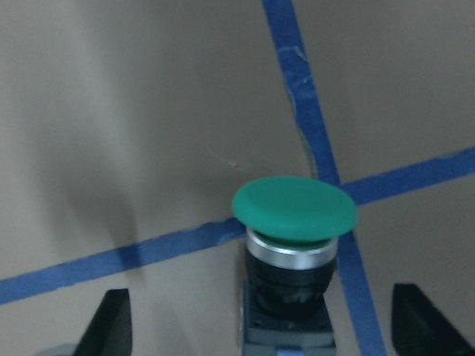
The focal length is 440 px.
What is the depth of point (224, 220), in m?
0.170
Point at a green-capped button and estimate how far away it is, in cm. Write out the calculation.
Location: (289, 208)
Edges: (233, 208), (356, 208)
Size in the image = 356 - 233 = 123 px
Real size ≈ 3.8 cm
Depth = focal length · real size / size in the image = 440 · 3.8 / 123 = 13.6 cm
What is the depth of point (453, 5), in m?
0.152
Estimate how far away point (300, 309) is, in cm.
13.9
